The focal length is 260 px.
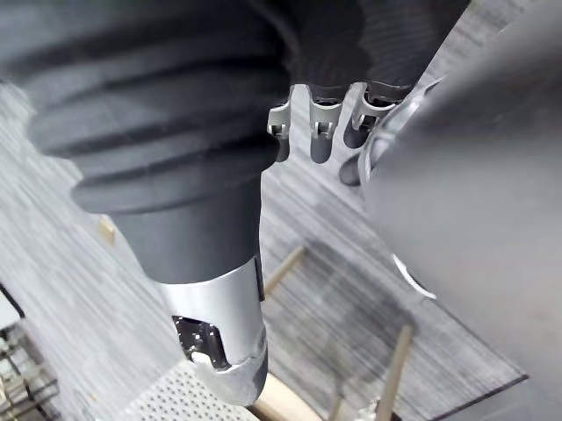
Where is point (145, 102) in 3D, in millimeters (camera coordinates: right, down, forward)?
(-20, -18, 41)

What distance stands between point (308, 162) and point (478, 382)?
2.223 ft

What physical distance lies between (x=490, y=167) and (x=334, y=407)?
107.0cm

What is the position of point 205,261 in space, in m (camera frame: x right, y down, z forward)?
(-0.014, 0.009, 0.057)

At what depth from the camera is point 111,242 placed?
1.333m

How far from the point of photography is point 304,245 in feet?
2.488

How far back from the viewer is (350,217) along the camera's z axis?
0.664m

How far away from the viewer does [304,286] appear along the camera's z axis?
805 millimetres

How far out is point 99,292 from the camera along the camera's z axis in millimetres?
1615

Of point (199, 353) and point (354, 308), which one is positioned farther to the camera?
point (354, 308)

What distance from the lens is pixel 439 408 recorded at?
0.707 metres

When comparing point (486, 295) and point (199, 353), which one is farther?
point (486, 295)

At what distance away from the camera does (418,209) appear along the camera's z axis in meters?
0.108

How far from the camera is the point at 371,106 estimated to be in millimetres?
127

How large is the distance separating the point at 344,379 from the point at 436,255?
35.64 inches

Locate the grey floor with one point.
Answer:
(71, 289)

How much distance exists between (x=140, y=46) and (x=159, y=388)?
20.21 inches

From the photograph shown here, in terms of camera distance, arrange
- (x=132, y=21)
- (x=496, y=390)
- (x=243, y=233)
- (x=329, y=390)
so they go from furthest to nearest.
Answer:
1. (x=329, y=390)
2. (x=496, y=390)
3. (x=243, y=233)
4. (x=132, y=21)
